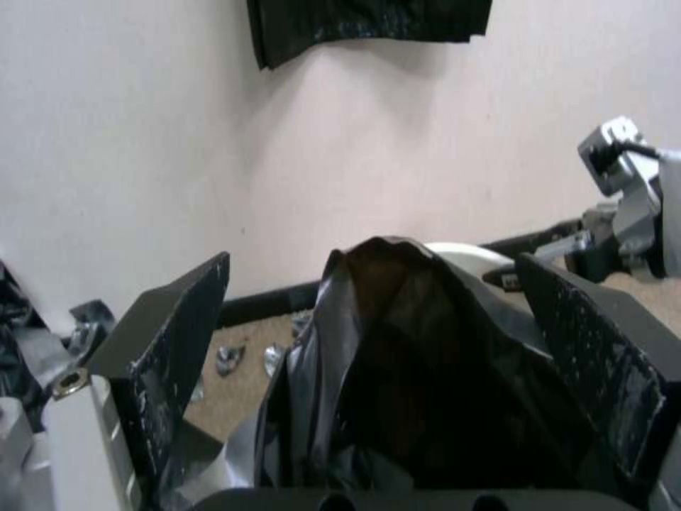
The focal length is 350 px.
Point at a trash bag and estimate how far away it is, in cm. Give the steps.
Location: (287, 27)
Endpoints: (252, 34), (484, 34)
Apparent span = 484 - 252 = 232 px
True span ≈ 28.0 cm
Distance = focal length * true span / apparent span = 350 * 28.0 / 232 = 42.2 cm
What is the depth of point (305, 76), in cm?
48.0
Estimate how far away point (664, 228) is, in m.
0.25
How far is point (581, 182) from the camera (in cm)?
67.7
